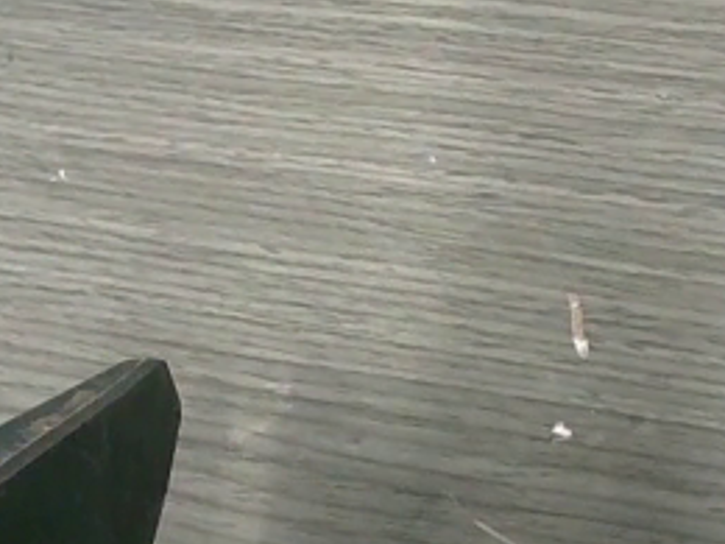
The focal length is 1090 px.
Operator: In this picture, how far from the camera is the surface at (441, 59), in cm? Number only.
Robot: 20.1
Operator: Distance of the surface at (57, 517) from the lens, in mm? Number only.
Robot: 117
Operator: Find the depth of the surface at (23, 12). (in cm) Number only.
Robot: 22.7
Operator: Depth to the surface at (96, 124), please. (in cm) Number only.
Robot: 21.3
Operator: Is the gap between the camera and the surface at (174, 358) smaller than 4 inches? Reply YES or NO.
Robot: NO
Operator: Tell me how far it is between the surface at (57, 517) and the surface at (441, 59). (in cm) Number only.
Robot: 11.5
